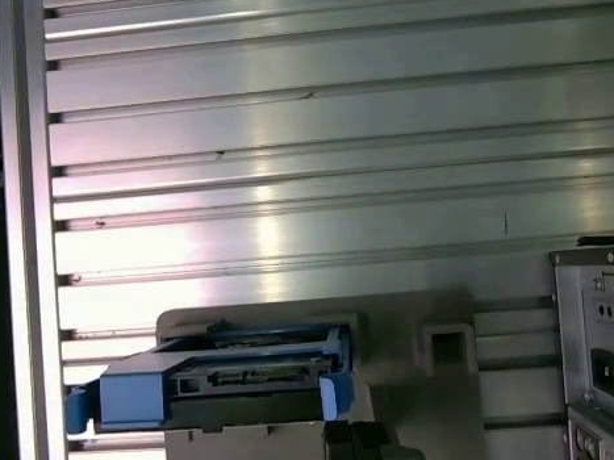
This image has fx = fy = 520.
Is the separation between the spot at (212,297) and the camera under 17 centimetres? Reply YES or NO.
NO
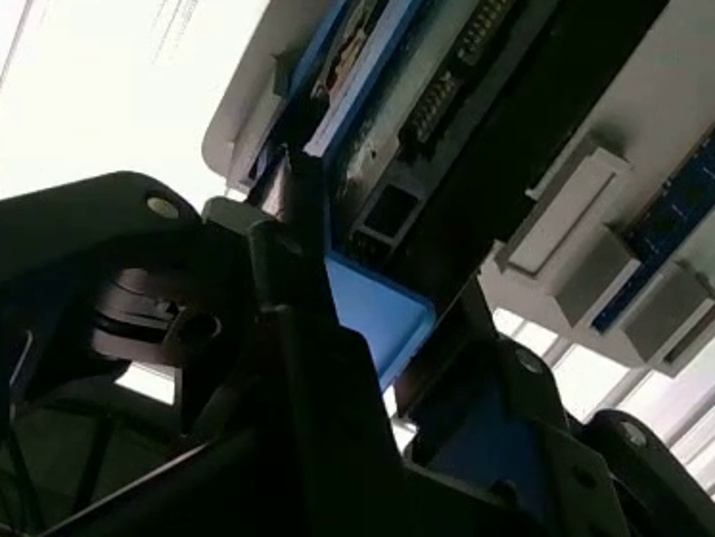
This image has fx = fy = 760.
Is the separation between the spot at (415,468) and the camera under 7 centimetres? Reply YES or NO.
NO
